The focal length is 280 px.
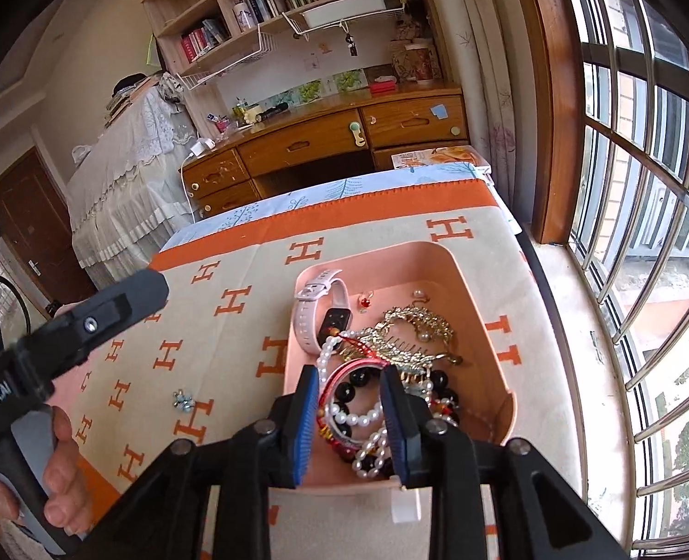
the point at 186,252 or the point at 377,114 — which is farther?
the point at 377,114

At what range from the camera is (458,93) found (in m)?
0.68

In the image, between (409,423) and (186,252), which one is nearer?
(409,423)

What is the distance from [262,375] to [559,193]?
31.21 inches

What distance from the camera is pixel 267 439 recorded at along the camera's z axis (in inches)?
2.75

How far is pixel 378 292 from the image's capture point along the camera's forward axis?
0.26 meters

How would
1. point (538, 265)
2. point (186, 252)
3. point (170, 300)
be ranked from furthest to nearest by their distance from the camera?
point (538, 265) → point (186, 252) → point (170, 300)

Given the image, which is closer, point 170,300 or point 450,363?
point 450,363

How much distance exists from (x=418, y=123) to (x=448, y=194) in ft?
1.97

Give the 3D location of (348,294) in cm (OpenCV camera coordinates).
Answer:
(0.4, 1.4, 26.1)

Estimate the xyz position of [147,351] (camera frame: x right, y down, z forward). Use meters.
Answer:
(-0.271, 0.093, 0.307)

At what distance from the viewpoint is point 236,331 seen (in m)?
0.28

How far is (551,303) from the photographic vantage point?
57.1 centimetres

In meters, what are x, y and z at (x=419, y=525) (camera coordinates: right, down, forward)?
(0.044, 0.143, 0.114)

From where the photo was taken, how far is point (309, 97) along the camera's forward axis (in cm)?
122.7

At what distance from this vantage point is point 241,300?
316 millimetres

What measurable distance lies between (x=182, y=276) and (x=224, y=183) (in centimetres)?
80.9

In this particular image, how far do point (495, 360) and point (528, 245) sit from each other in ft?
2.56

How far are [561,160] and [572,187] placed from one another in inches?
3.45

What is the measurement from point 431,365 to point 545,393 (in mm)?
88

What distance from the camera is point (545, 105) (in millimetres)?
440

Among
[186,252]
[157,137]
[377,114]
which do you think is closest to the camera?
[186,252]

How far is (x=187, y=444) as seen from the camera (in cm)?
6.3
